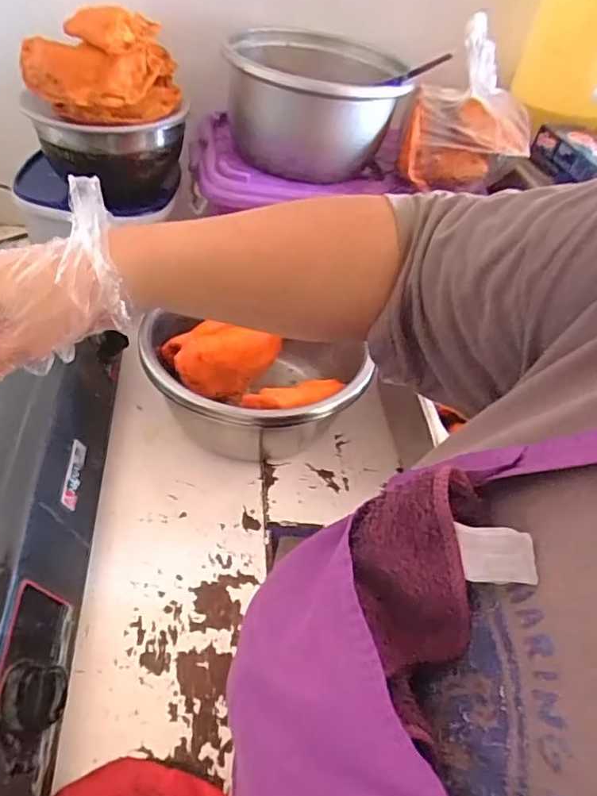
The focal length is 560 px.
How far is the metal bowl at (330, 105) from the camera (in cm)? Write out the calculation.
Opposite edges: (229, 87), (415, 87)
Physical span ≈ 24.8 cm
Span in the image = 415 - 229 = 186 px
Distance from the camera = focal length × physical span / span in the image = 560 × 24.8 / 186 = 74.7 cm
